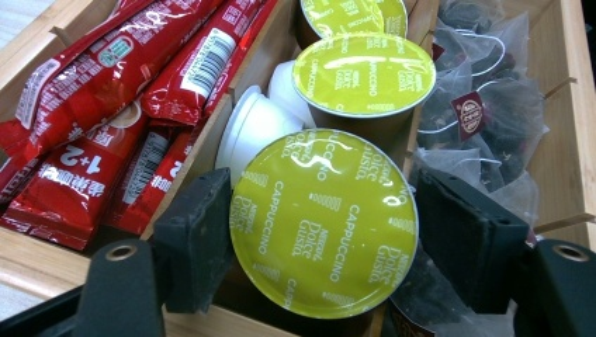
Hey, which is nearer the camera, the point at column 148, row 163 or the point at column 374, row 104? Tell me briefly. Answer: The point at column 374, row 104.
Depth estimate for the point at column 63, row 226, please. No need to be exact. Tell me briefly. Answer: Looks like 11 centimeters.
Find the distance between the point at column 239, row 211 and the camera. No need to be exact. Tell me briefly. Answer: 8 centimeters or so.
what depth is the point at column 378, row 37 at
No need to be exact. Tell me briefly. Answer: It's roughly 13 centimeters from the lens.
the depth at the point at column 428, row 82? No need to be exact. Tell me briefly. Answer: 11 centimeters or so.
the camera and the point at column 61, row 44 less than 17 centimeters apart? (Y/N) Answer: Y
